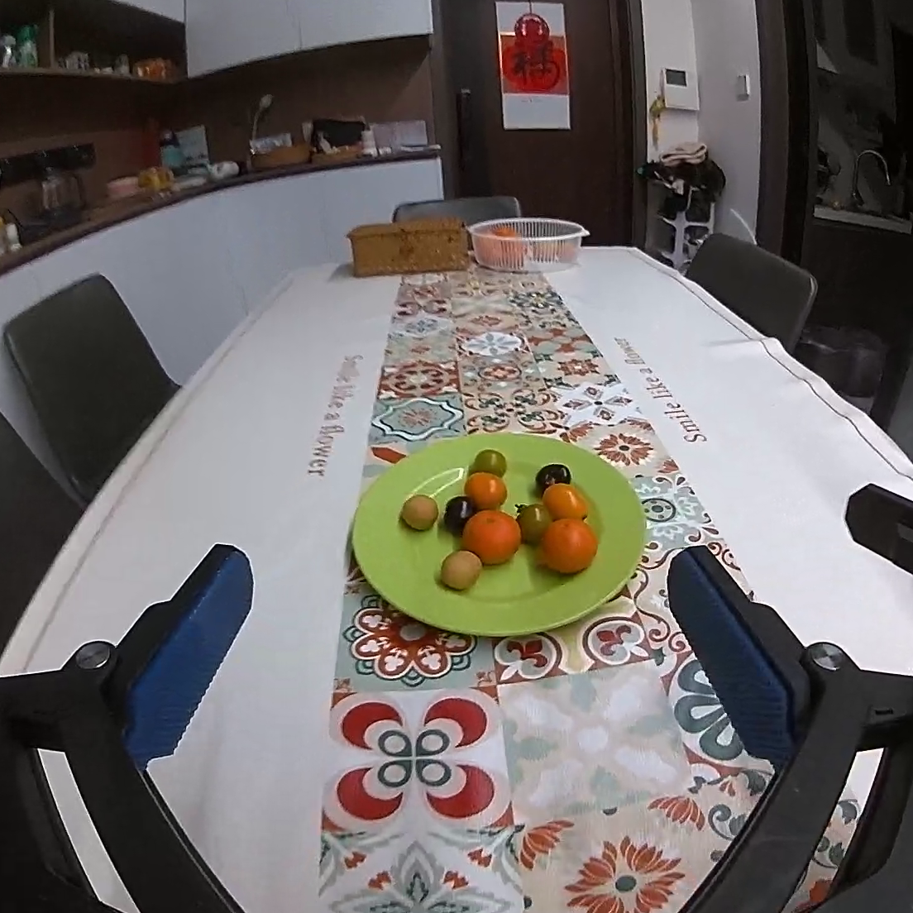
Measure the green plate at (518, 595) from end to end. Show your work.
Real size ≈ 21.4 cm
Opposite edges: (352, 544), (644, 526)
Size in pixels = √((644 - 352)² + (544 - 526)²) = 293 px
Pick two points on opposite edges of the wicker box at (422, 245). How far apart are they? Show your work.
Real size ≈ 25.0 cm
Opposite edges: (351, 250), (467, 243)
Size in pixels = √((467 - 351)² + (250 - 243)²) = 116 px
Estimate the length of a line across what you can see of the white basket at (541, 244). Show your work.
Real size ≈ 23.3 cm
Opposite edges: (471, 244), (580, 244)
Size in pixels = 580 - 471 = 109 px
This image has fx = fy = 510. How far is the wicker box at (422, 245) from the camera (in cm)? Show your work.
Depth = focal length · real size / size in pixels = 510 · 25.0 / 116 = 109.9 cm
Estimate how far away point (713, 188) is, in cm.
187.0
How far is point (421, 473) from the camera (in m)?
0.429
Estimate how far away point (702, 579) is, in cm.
9.7
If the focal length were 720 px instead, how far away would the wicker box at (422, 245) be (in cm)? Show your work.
Depth = focal length · real size / size in pixels = 720 · 25.0 / 116 = 155.2 cm
